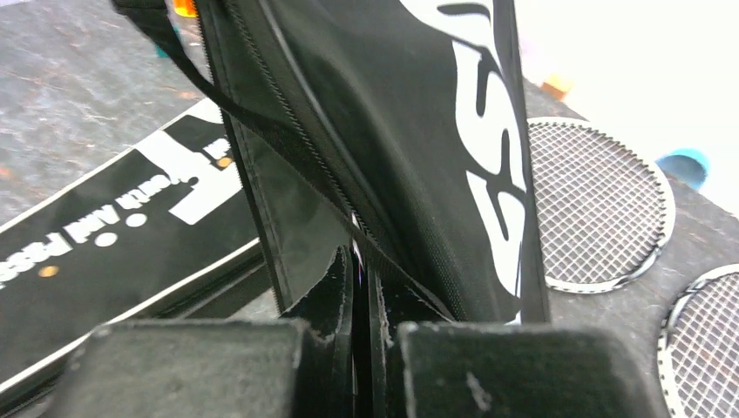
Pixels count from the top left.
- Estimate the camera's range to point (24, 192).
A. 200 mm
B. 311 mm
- B. 311 mm
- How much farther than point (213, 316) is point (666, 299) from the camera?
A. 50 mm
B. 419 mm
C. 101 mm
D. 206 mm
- A. 50 mm
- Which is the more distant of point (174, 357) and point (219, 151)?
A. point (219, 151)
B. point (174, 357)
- A. point (219, 151)
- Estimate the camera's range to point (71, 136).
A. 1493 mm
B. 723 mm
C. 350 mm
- C. 350 mm
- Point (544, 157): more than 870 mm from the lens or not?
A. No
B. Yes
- A. No
